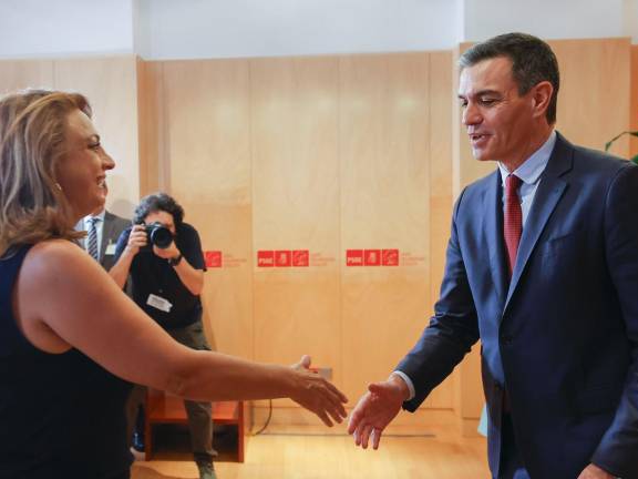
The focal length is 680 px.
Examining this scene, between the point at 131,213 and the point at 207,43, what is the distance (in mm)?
1373

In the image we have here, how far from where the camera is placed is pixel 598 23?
4511mm

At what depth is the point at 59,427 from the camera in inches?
46.7

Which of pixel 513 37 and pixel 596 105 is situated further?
pixel 596 105

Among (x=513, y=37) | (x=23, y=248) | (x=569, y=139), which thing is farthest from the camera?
(x=569, y=139)

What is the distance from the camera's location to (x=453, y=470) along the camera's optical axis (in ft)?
13.2

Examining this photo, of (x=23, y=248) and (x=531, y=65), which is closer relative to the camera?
(x=23, y=248)

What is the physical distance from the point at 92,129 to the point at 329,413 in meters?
0.82

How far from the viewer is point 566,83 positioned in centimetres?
446

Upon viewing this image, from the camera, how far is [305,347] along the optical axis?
486 centimetres

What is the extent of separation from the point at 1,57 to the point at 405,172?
9.62ft

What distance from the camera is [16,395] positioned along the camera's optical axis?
3.87 feet

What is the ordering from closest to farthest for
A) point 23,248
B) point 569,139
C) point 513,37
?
point 23,248 < point 513,37 < point 569,139

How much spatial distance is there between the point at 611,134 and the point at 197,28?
298cm

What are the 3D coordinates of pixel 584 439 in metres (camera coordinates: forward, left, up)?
(1.44, -0.56, -0.42)

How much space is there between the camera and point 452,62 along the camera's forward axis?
473 cm

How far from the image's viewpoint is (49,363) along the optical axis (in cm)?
118

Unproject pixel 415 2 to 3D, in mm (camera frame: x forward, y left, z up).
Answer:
(4833, -693, 1690)

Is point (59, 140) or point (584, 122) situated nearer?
point (59, 140)

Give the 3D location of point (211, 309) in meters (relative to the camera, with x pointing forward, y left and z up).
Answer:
(4.86, 0.78, -0.51)

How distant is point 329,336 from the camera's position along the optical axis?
15.9 ft

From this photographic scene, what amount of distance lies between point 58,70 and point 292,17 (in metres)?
1.69

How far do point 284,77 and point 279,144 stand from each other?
483 mm
